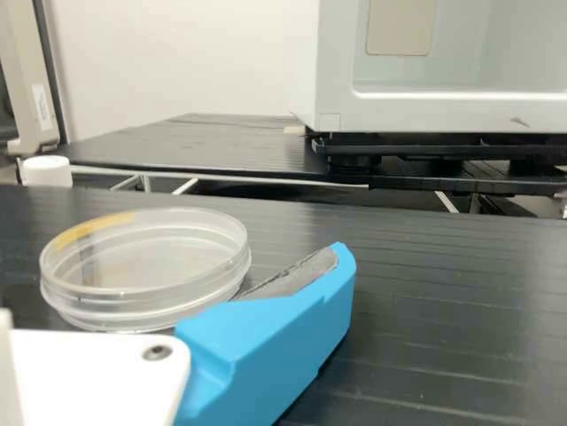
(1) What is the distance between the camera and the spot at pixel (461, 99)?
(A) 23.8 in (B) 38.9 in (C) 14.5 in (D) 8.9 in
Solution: D
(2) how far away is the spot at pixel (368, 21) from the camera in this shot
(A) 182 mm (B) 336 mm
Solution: B
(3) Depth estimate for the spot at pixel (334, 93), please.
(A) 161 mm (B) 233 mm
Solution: B
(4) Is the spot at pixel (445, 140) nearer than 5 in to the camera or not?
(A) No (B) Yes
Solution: A
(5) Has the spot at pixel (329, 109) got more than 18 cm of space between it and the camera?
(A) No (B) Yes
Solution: B
